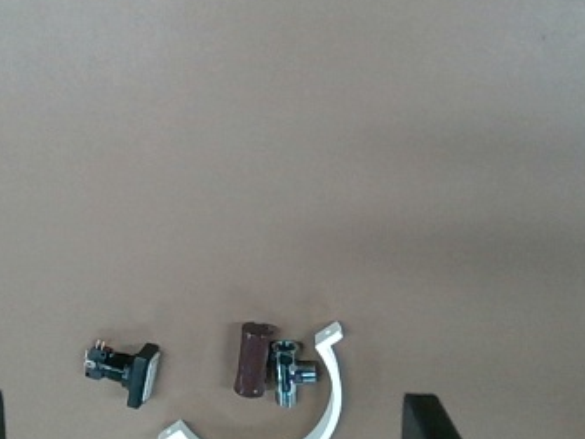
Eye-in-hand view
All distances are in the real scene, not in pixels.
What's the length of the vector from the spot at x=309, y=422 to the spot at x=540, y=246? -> 26.7 cm
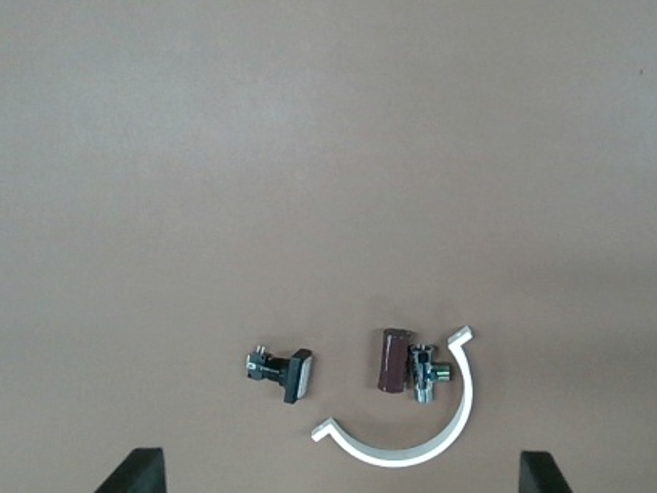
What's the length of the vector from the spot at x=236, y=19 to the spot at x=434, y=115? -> 21.9 cm
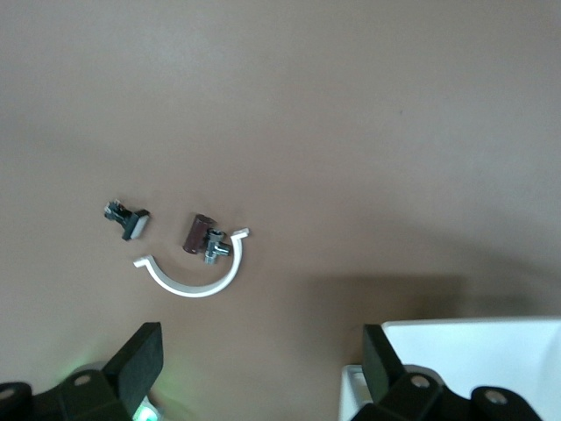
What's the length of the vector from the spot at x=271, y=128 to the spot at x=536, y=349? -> 49.5 cm
